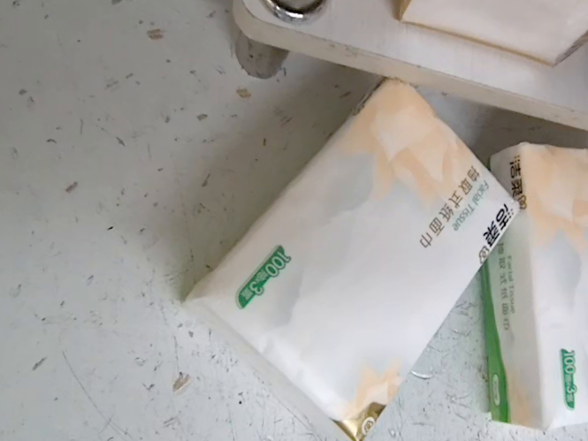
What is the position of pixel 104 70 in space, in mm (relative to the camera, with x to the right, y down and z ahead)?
(-80, -61, 290)

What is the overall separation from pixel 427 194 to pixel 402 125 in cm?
3.1

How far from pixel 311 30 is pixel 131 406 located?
16.7 cm

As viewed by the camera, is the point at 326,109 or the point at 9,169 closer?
the point at 9,169

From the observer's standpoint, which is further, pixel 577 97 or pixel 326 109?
pixel 326 109

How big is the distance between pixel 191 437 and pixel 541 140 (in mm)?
254

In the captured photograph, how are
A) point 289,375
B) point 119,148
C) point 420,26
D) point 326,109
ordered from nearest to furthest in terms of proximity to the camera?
point 289,375 < point 420,26 < point 119,148 < point 326,109

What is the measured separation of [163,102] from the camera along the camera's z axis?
0.965ft

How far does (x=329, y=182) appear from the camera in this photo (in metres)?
0.249

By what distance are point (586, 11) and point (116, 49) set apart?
20.6 centimetres

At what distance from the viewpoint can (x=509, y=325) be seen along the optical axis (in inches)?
11.26

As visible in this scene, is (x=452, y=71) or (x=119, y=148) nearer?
(x=452, y=71)

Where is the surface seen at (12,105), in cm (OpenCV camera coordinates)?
(-11.2, -4.3, 27.8)

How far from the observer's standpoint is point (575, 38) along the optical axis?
248 mm

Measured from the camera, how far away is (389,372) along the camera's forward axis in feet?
0.791

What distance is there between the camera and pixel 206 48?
11.96 inches

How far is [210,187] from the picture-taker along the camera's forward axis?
0.293m

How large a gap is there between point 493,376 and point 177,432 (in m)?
0.160

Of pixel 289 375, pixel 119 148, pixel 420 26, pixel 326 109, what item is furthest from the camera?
pixel 326 109

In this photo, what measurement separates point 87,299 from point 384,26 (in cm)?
16.7

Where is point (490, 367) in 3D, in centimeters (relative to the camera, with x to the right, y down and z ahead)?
(10.8, 7.5, 30.3)

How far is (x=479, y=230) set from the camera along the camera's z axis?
0.264m

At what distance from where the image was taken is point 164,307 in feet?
0.914
